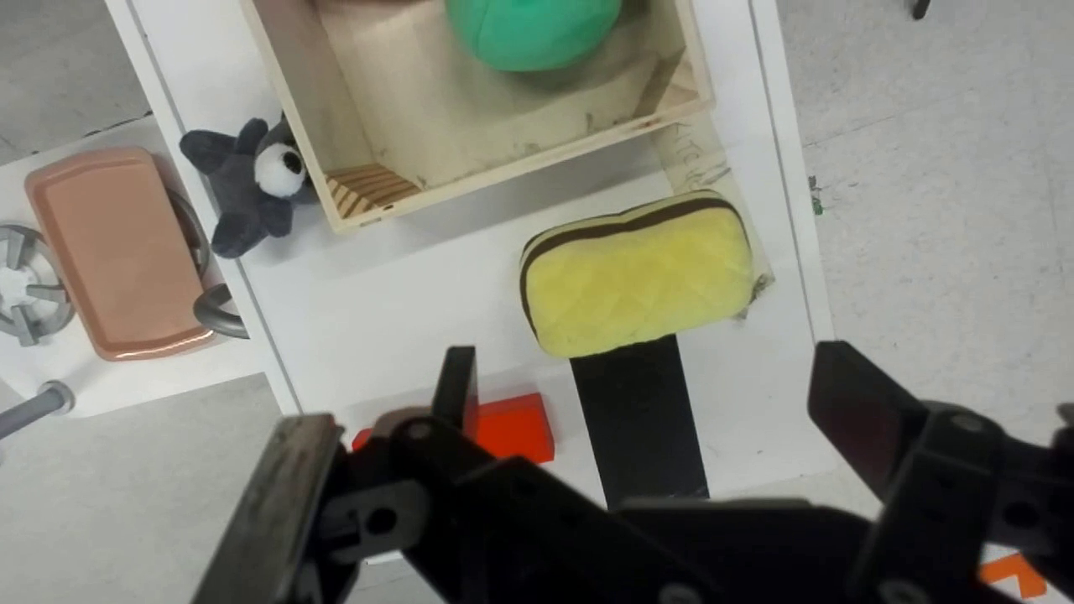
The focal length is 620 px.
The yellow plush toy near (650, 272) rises 1.9 inches from the table.
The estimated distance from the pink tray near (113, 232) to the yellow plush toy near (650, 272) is 26.6 inches.
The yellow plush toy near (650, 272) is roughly 1.9 inches across.
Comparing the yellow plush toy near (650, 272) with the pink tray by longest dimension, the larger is the pink tray.
